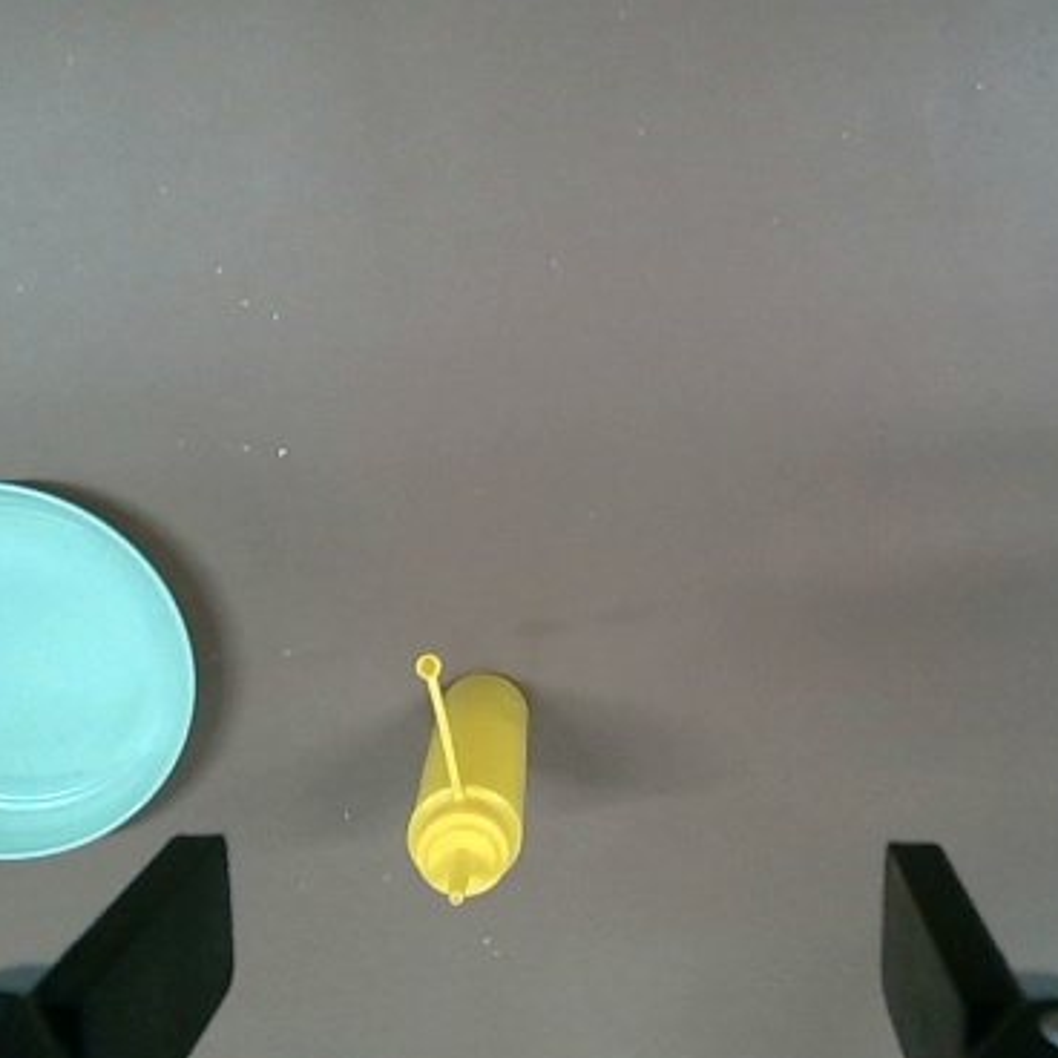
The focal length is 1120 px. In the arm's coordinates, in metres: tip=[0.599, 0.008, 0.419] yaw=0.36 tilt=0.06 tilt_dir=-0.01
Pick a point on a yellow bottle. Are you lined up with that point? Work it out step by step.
Yellow bottle: at (470, 780)
Spot straight below the gripper: (568, 466)
Error right in the picture ≈ -0.044 m
Error up in the picture ≈ -0.116 m
Picture right, in the arm's axes = (cos(yaw), sin(yaw)) = (cos(0.36), sin(0.36)) = (0.936, 0.352)
Picture up, in the arm's axes = (-sin(yaw), cos(yaw)) = (-0.352, 0.936)
Move = error right × picture right + error up × picture up = -0.044 × (0.936, 0.352) + (-0.116) × (-0.352, 0.936) = (0.000, -0.124) m
Target = tip + move = (0.599, 0.008) + (0.000, -0.124) = (0.599, -0.116) m
Length of the move = √(0.000² + (-0.124)²) = 0.124 m
Lined up (within 0.02 m)? 0.124 ≥ 0.02, so no
